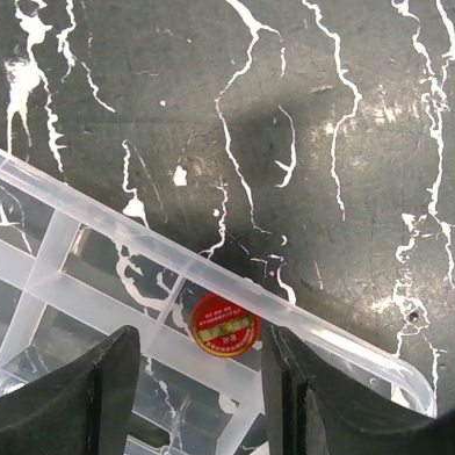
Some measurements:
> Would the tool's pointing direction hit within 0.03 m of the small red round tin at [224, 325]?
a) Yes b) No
a)
